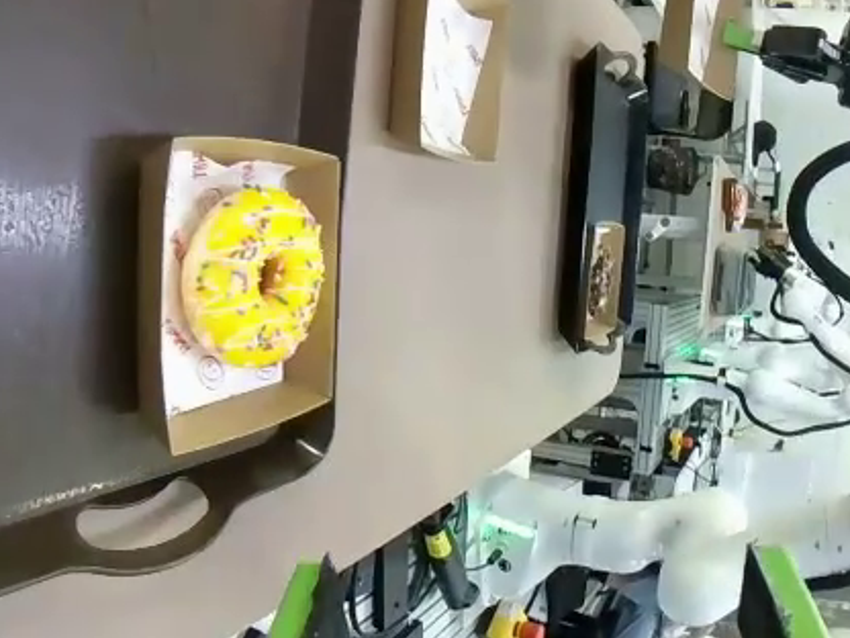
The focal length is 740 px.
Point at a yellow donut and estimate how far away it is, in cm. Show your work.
Position in the image: (250, 277)
Opposite edges: (252, 187), (252, 367)
Apparent size = 367 - 187 = 180 px
Physical size ≈ 9.1 cm
Depth = focal length · physical size / apparent size = 740 · 9.1 / 180 = 37.4 cm
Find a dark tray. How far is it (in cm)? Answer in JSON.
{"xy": [3, 74], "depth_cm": 23.4}
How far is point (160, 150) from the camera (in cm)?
28.9
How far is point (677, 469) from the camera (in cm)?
297.8
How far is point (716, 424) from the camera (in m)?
3.17
